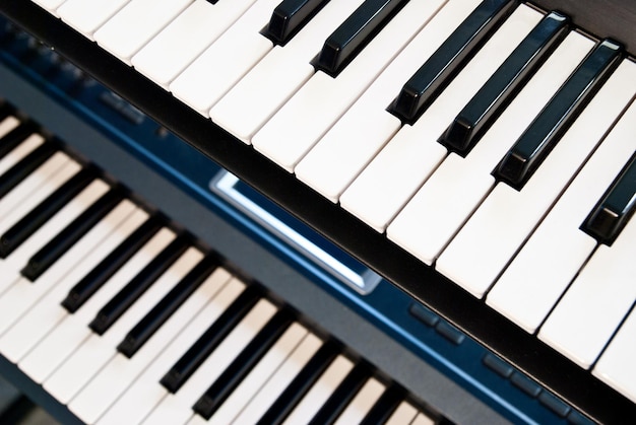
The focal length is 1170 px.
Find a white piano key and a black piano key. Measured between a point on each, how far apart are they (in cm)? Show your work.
White piano key: pixel (526, 202), depth ≈ 48.2 cm
Black piano key: pixel (558, 115), depth ≈ 49.5 cm
Difference across the image ≈ 4.0 cm
Depth difference = 49.5 − 48.2 = 1.3 cm
Distance = √(difference across the image² + depth difference²) = √(4.0² + 1.3²) = 4.2 cm
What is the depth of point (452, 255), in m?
0.47
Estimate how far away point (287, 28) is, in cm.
51.8
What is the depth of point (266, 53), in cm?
51.6
